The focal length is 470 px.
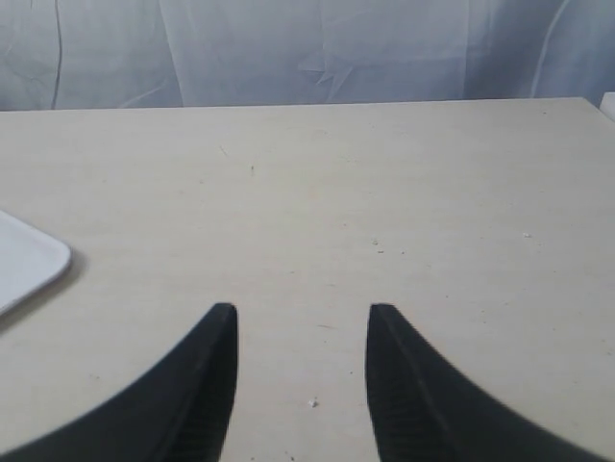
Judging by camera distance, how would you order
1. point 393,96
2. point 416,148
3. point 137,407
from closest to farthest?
point 137,407
point 416,148
point 393,96

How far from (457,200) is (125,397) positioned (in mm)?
420

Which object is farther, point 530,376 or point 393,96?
point 393,96

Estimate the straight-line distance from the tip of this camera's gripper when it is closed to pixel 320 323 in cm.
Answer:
22.1

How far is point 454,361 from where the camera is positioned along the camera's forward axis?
12.05 inches

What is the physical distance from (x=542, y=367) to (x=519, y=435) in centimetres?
27.0

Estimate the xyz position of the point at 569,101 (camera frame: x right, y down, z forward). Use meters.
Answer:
(0.352, -0.146, 0.638)

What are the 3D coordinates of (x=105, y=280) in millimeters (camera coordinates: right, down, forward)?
(-161, 55, 382)

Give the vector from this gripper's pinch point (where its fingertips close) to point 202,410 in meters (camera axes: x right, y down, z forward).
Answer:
(-0.017, 0.002, -0.038)

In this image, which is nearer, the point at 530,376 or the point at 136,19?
the point at 530,376

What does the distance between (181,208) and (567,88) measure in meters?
0.654

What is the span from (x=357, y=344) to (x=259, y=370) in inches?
2.65

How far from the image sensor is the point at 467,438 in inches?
2.56

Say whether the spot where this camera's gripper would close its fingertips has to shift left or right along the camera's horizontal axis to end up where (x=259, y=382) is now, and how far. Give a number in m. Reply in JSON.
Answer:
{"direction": "left", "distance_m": 0.028}

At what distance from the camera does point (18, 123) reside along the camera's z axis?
0.650 m

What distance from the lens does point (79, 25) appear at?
0.752 m

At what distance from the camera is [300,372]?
0.995 ft

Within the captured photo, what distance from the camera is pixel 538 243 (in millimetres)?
398

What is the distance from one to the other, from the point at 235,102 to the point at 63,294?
19.79 inches

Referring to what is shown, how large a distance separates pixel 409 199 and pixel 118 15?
0.559 metres

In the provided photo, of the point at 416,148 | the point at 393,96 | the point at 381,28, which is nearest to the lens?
the point at 416,148

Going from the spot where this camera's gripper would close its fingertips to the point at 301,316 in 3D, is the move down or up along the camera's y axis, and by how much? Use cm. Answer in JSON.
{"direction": "down", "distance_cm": 4.4}

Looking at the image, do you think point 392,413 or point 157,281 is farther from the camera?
point 157,281

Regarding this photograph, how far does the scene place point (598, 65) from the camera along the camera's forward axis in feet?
2.451

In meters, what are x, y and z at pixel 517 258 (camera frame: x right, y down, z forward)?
(0.171, 0.038, 0.385)

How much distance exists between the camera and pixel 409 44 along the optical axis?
72.7 cm

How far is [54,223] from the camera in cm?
45.0
